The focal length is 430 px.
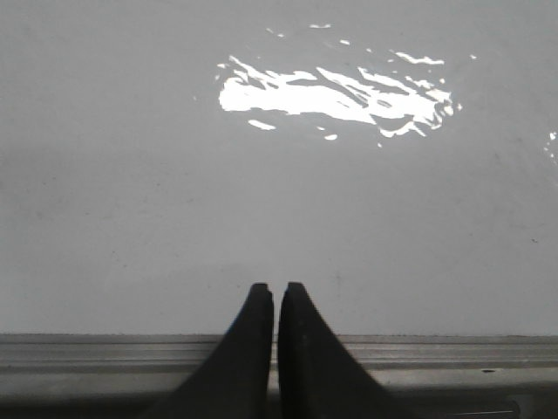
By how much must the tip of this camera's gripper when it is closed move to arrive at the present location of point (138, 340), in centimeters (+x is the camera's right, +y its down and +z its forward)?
(-4.6, 1.5, 2.5)

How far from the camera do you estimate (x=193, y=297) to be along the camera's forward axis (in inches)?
6.08

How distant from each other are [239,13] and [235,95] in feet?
0.118

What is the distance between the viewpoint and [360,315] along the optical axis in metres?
0.165

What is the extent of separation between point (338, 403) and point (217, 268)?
0.327 ft

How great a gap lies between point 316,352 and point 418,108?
0.446ft

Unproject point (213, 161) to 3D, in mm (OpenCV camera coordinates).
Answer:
(-26, -12, 167)

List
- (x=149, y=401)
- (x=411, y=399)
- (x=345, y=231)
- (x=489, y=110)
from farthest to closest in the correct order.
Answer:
(x=489, y=110) > (x=345, y=231) > (x=411, y=399) > (x=149, y=401)

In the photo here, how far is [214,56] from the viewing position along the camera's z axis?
174 millimetres

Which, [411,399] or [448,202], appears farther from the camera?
[448,202]

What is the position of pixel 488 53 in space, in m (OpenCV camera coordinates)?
(0.095, -0.063, 0.198)

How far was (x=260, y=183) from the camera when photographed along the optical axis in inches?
6.62

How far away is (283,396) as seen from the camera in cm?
10.5

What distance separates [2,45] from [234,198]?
0.338 ft

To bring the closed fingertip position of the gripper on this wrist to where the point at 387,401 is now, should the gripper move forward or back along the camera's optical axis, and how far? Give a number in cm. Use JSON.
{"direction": "back", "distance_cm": 5.0}

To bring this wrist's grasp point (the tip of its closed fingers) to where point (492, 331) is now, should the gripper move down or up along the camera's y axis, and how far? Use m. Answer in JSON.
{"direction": "down", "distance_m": 0.022}

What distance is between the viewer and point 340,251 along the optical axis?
0.553ft

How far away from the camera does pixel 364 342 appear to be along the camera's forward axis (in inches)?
6.28

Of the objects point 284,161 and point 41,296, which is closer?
point 41,296

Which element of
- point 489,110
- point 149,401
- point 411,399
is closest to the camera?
point 149,401

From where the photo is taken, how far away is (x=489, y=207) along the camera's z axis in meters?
0.184

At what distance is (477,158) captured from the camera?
0.188m

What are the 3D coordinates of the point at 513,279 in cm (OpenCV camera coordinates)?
(9.7, 3.6, 18.0)

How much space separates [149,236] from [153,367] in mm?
45

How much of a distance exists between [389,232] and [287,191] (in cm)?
4.5

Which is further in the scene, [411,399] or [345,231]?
[345,231]

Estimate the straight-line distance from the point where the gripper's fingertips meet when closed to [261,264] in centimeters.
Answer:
4.7
